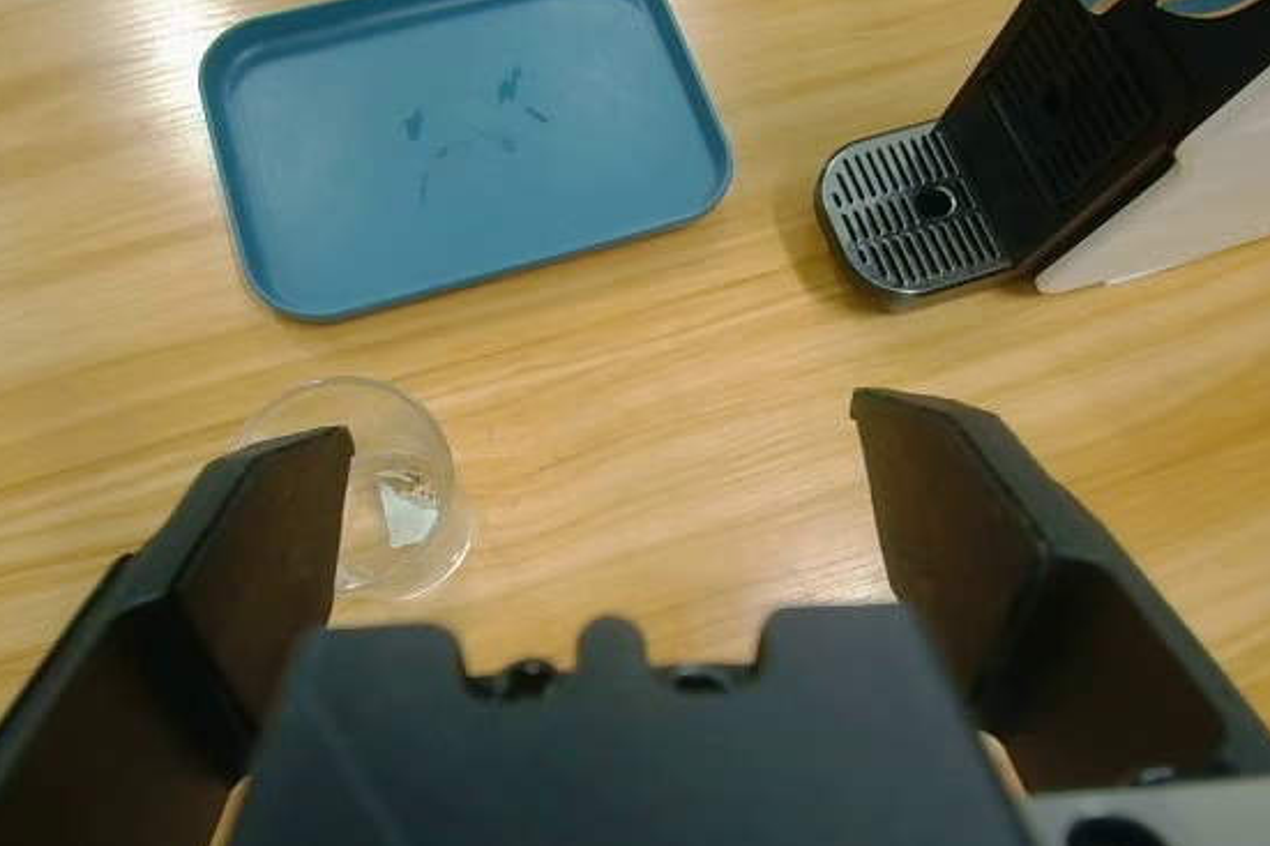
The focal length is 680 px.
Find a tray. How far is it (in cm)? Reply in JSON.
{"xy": [464, 125], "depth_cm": 34.4}
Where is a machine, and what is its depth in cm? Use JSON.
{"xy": [1130, 65], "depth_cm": 23.4}
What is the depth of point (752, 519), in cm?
30.6
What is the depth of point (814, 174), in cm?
35.0
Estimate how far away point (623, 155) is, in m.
0.344
